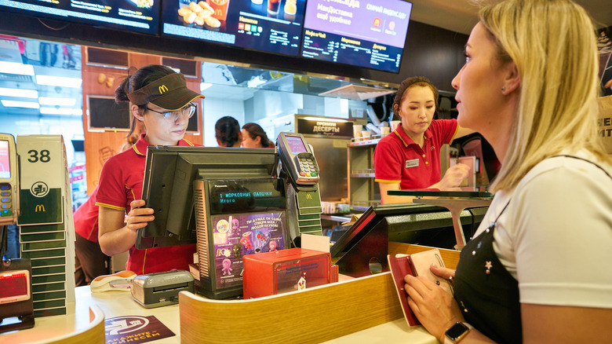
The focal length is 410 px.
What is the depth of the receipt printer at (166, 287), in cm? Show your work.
Opposite edges: (130, 293), (194, 284)
Actual size ≈ 20.1 cm
Apparent size = sqrt((194 - 130)^2 + (293 - 284)^2) = 65 px
Depth = focal length * actual size / apparent size = 410 * 20.1 / 65 = 126.8 cm
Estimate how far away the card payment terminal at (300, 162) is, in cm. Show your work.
Opposite edges: (289, 132), (306, 185)
Actual size ≈ 18.5 cm
Apparent size = sqrt((306 - 289)^2 + (185 - 132)^2) = 56 px
Depth = focal length * actual size / apparent size = 410 * 18.5 / 56 = 135.4 cm
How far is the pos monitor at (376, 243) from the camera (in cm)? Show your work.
Opposite edges: (332, 262), (448, 211)
Actual size ≈ 42.1 cm
Apparent size = sqrt((448 - 332)^2 + (262 - 211)^2) = 127 px
Depth = focal length * actual size / apparent size = 410 * 42.1 / 127 = 135.9 cm
